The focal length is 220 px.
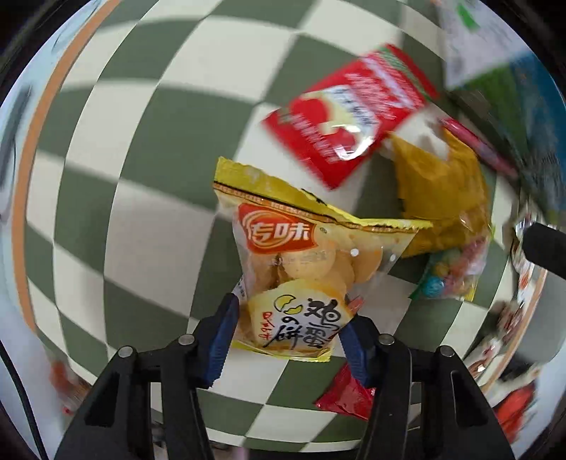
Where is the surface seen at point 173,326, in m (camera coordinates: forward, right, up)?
(0.134, -0.081, -0.062)

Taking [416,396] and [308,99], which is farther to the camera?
[416,396]

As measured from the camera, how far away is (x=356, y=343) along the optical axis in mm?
76

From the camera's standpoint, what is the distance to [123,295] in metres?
0.126

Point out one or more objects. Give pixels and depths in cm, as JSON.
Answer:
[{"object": "yellow egg-biscuit bag", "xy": [301, 272], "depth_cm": 7.9}, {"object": "mustard pouch", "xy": [442, 191], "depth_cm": 10.3}]

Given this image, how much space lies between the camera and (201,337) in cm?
7.6

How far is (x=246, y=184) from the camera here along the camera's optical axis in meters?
0.073

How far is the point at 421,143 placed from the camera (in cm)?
12.5

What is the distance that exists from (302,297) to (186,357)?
0.050m

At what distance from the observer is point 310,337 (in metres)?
0.091

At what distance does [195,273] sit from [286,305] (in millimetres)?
72

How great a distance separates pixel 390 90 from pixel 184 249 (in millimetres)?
182

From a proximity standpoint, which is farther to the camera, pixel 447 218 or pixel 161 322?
pixel 161 322

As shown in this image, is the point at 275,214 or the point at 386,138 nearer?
the point at 275,214

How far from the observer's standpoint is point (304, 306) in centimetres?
8.3

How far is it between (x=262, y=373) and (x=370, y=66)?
9.79 inches

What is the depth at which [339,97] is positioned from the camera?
11.6cm

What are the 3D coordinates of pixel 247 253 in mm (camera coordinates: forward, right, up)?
(83, -15, -5)
